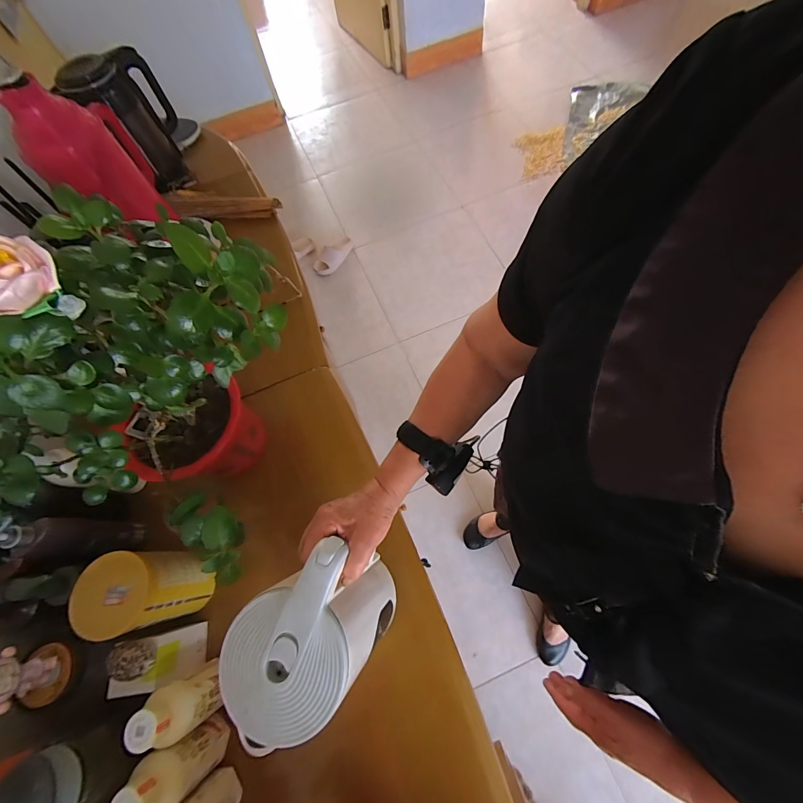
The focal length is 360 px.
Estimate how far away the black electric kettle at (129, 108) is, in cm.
90.0
